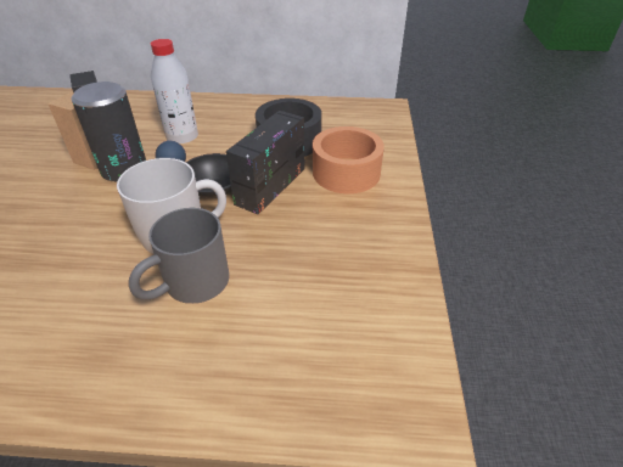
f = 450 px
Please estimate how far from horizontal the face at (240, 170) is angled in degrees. 90 deg
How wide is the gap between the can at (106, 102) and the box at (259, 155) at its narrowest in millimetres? 155 mm
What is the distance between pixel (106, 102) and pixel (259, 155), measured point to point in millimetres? 205 mm
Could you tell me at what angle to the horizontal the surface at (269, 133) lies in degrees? 0 deg
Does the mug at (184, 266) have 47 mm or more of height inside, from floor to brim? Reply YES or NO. YES
